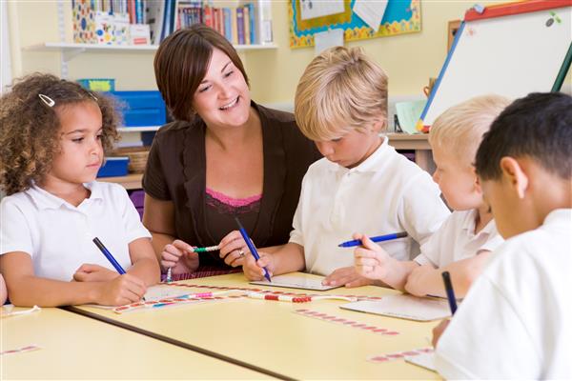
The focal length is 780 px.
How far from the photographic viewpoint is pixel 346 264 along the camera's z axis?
1798 mm

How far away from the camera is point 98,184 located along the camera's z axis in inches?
74.7

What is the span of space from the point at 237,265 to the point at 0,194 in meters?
1.43

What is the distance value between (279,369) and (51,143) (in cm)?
100

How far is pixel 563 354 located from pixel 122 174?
3.12m

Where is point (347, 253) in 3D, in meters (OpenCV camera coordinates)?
(0.14, 0.15, 1.81)

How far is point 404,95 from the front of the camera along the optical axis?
3551mm

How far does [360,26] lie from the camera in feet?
12.5

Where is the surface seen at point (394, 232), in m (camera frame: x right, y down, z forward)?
(0.24, 0.09, 1.73)

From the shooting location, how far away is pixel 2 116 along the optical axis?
6.21ft

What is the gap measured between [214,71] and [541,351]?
1371 millimetres

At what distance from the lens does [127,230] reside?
6.21 ft

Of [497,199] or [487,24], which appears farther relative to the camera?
[487,24]

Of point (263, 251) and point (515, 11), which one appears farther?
point (515, 11)

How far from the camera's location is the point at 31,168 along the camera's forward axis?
5.84ft

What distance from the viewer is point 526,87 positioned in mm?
2699

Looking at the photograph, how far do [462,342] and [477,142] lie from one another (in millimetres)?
598

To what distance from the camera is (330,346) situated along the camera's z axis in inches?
44.4

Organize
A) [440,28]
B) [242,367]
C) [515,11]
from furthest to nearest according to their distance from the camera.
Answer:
[440,28] > [515,11] > [242,367]

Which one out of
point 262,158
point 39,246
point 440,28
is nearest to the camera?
point 39,246

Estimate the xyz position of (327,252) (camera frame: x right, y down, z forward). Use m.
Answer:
(0.10, 0.15, 1.83)

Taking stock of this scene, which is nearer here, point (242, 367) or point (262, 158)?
point (242, 367)

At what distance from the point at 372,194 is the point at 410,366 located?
793 mm
